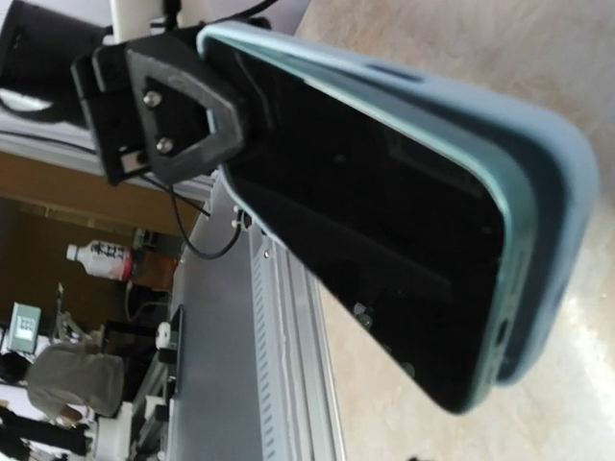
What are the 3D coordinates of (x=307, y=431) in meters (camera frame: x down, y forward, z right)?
(0.152, 0.355, 0.004)

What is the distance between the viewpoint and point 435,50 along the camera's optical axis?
0.318m

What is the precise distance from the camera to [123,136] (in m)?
0.217

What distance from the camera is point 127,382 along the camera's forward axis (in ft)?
9.121

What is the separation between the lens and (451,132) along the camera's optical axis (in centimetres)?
8.4

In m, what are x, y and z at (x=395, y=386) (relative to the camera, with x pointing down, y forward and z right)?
(0.091, 0.278, 0.054)

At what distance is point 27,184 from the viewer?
1495 mm

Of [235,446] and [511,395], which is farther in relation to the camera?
[235,446]

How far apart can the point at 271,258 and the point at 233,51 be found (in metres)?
0.360

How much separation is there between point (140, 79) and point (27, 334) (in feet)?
11.739

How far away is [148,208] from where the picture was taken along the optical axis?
1630 mm

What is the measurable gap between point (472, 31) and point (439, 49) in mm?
33

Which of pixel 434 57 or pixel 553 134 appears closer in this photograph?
pixel 553 134

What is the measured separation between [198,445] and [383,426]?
1.333 ft

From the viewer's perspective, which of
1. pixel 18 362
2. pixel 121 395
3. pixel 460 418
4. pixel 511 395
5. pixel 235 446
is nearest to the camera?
pixel 511 395

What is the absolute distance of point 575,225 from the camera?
0.264 feet

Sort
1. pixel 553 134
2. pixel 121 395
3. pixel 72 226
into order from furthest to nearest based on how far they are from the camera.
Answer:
pixel 72 226
pixel 121 395
pixel 553 134

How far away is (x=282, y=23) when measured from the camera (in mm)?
669

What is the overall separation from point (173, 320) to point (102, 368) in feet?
6.671

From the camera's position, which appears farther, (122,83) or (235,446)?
(235,446)

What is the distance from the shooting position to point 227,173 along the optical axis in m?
0.205

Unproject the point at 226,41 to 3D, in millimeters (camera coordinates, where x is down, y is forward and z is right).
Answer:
(-63, 157, -26)

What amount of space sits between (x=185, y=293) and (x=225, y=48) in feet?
2.475
